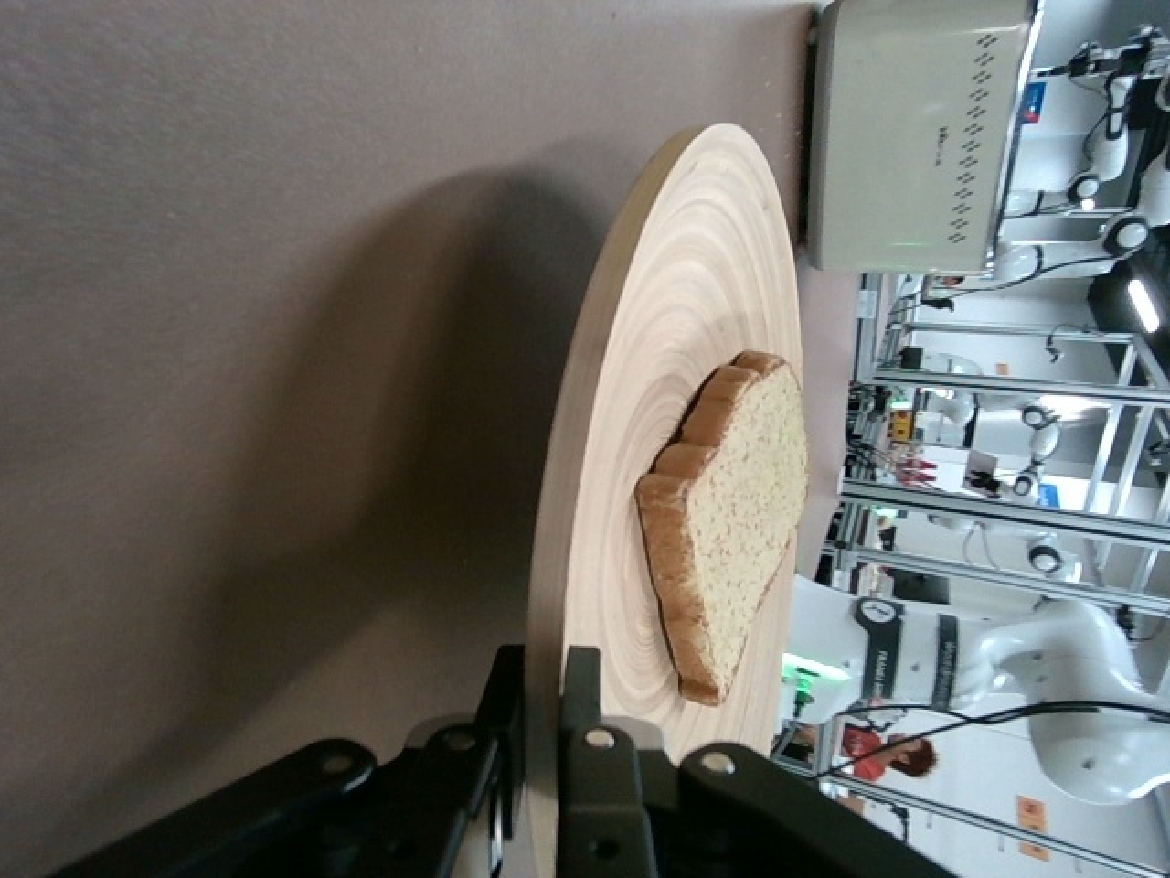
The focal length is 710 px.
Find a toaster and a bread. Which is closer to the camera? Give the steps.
Toaster: at (913, 139), depth ≈ 62.8 cm
Bread: at (732, 518), depth ≈ 28.6 cm
Depths: 28.6 < 62.8
Closer to the camera: bread
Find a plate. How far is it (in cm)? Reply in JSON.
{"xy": [622, 476], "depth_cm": 23.0}
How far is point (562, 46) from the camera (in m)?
0.246
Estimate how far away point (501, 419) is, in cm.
24.0
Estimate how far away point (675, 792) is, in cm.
11.1
